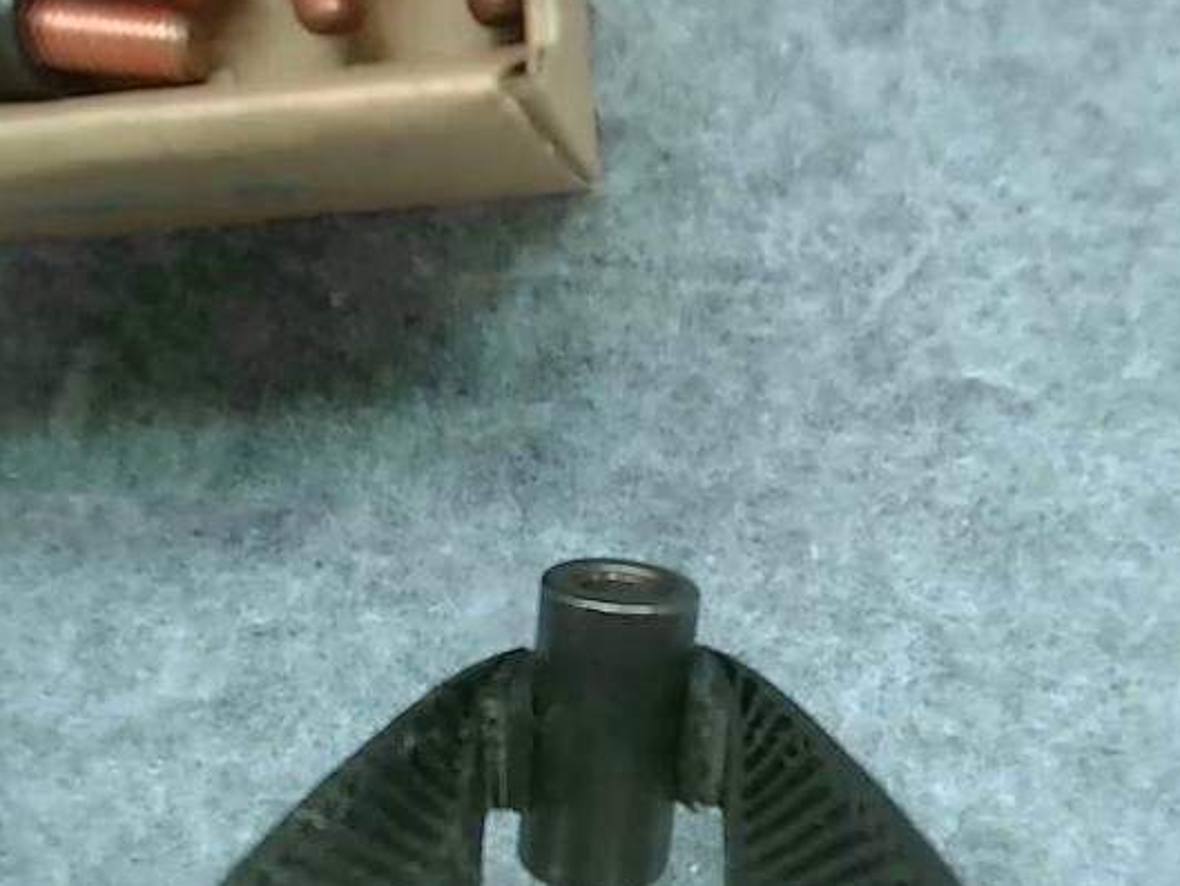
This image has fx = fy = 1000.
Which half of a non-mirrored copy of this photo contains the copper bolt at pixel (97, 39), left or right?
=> Left.
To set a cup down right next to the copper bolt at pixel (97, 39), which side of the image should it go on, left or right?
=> Left.
